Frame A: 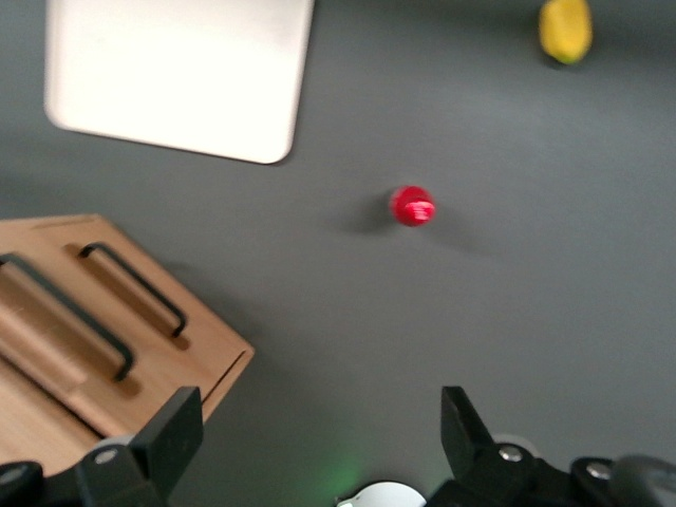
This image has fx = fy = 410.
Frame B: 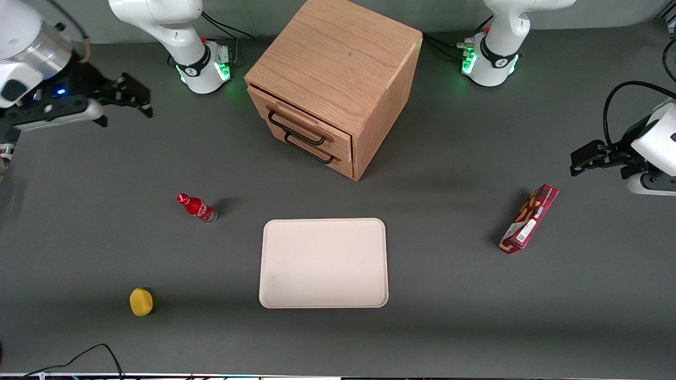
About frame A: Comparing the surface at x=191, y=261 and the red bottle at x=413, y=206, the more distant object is the surface at x=191, y=261.
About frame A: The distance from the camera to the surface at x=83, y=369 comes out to 0.379 meters.
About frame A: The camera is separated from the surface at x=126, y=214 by 0.656 meters.
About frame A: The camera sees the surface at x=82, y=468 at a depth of 0.096 meters.
